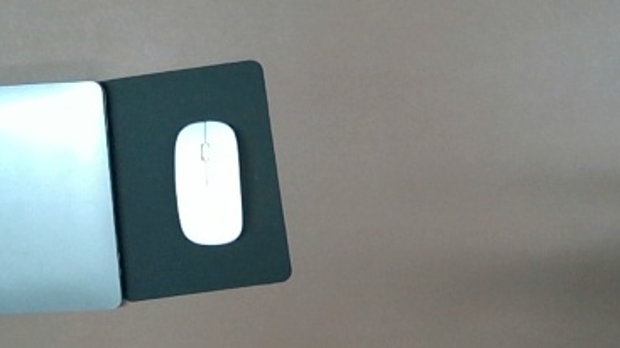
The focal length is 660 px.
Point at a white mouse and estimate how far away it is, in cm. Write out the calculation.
Pixel: (208, 156)
Opposite edges: (204, 122), (212, 246)
Apparent span = √((212 - 204)² + (246 - 122)²) = 124 px
Actual span ≈ 11.4 cm
Depth = focal length × actual span / apparent span = 660 × 11.4 / 124 = 60.7 cm
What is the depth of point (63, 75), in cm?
59.5
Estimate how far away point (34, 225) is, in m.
0.601
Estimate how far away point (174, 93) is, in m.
0.597
